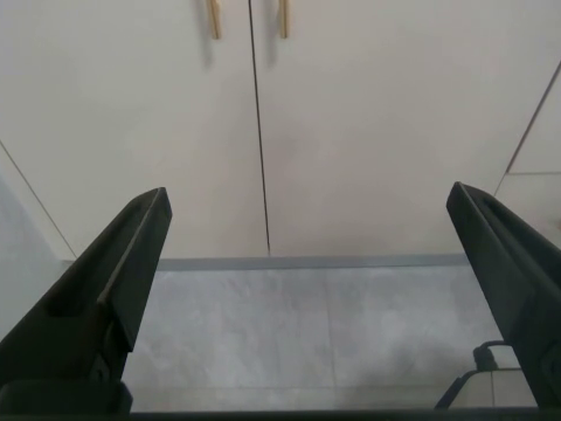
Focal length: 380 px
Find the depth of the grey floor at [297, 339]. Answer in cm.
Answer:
75.6 centimetres, roughly.
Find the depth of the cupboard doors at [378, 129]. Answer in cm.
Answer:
56.5 centimetres, roughly.
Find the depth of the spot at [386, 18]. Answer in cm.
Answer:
45.5 centimetres, roughly.
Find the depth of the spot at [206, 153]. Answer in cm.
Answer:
58.9 centimetres, roughly.
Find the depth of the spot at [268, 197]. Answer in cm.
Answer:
65.7 centimetres, roughly.
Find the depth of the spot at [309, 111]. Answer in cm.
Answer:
54.2 centimetres, roughly.
